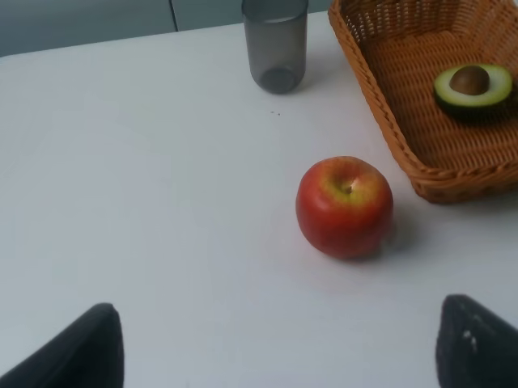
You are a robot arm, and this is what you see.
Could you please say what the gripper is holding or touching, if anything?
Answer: Nothing
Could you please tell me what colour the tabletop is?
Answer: White
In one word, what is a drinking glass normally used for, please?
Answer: Drinking
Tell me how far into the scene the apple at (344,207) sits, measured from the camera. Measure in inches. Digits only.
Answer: 15.4
